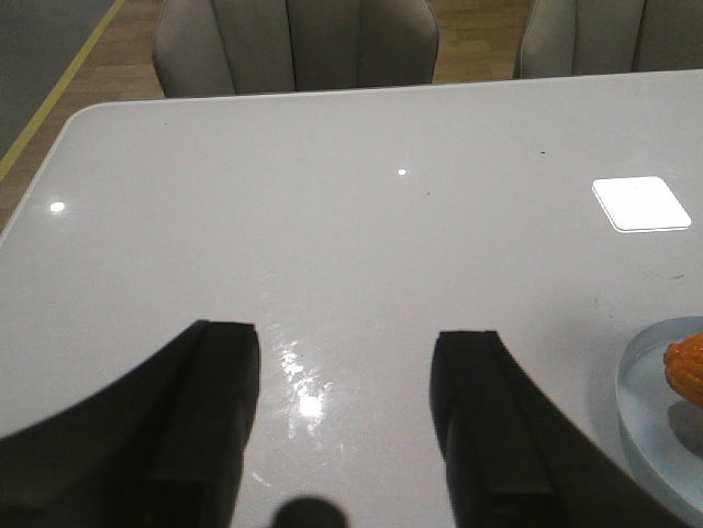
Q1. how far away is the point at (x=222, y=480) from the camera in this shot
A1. 8.0 cm

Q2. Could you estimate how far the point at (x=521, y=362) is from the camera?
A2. 45.9 cm

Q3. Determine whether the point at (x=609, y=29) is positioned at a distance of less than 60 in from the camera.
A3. yes

